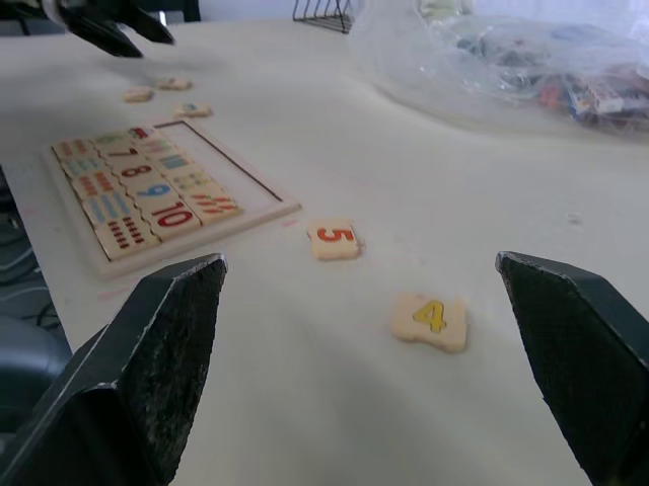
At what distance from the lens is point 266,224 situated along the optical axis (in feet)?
0.86

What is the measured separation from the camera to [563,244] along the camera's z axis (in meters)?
0.25

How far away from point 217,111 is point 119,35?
18.1 centimetres

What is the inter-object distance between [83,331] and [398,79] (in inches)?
15.51

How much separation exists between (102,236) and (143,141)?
139 millimetres

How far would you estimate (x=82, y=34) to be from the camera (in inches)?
17.97

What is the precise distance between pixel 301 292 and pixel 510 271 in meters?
0.13

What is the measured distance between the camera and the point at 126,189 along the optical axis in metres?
0.28

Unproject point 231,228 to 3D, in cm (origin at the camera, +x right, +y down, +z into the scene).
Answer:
(-5.8, -0.7, 25.1)

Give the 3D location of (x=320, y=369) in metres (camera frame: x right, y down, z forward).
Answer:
(-0.001, 0.057, 0.174)

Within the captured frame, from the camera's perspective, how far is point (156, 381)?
64mm

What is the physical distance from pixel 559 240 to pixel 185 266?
0.25m

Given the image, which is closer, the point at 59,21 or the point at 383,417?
the point at 383,417

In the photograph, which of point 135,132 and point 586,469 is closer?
point 586,469

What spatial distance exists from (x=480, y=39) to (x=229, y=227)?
0.47 m

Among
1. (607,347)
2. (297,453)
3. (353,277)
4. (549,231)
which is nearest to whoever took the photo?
(607,347)

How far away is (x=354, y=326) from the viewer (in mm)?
194

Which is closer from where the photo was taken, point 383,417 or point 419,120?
point 383,417

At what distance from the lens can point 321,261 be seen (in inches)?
9.19

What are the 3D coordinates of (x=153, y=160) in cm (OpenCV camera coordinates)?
(-13.5, -6.3, 31.5)

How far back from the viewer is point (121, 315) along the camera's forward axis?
0.07 meters

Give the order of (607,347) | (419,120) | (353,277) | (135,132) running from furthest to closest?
(419,120) → (135,132) → (353,277) → (607,347)

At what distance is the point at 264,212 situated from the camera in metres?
0.27
